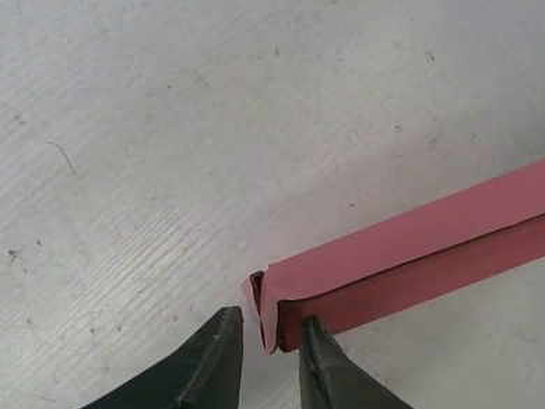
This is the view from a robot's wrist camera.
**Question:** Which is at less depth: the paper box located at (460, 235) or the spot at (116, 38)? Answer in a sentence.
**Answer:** I'd say the paper box located at (460, 235).

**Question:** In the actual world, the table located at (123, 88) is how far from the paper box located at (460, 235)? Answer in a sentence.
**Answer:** My estimate is 16.0 centimeters.

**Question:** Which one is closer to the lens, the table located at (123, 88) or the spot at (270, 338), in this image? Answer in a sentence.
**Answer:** The closer one is the spot at (270, 338).

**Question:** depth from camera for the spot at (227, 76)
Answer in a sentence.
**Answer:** Its depth is about 25.0 centimeters.

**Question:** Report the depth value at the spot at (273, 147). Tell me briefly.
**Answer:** Close to 24.7 centimeters.

